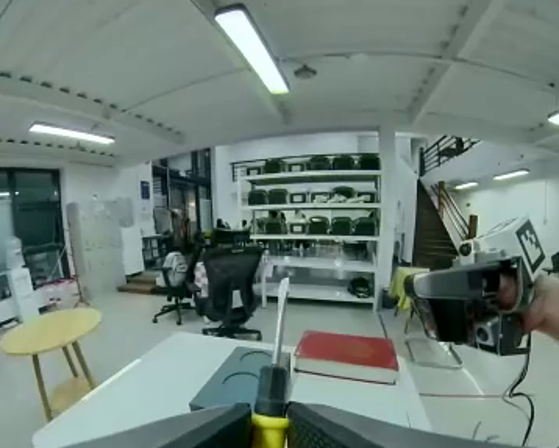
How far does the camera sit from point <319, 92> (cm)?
314.5 cm

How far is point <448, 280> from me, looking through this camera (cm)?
21.0 cm

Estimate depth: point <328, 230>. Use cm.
336.3 cm

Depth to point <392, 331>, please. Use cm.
243.9 cm

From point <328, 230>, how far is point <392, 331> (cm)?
160.8 cm

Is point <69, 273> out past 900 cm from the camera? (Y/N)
N

